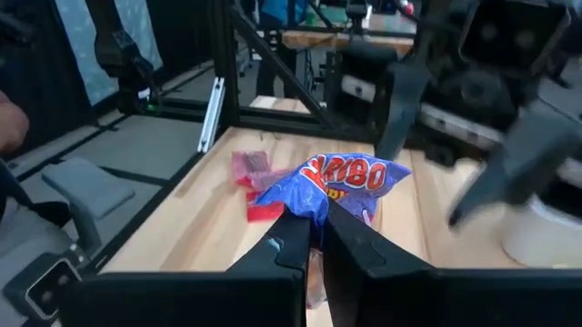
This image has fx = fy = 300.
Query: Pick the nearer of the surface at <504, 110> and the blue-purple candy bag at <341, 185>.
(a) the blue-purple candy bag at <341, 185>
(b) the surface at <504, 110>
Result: a
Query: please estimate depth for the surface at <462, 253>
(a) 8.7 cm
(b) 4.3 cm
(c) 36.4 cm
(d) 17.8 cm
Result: c
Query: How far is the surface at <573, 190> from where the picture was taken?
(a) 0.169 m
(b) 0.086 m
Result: a
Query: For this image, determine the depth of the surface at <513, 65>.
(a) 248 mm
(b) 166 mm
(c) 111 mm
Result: b
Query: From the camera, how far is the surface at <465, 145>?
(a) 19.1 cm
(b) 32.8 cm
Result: a
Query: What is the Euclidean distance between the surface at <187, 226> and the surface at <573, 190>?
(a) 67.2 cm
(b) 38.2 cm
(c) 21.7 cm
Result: b
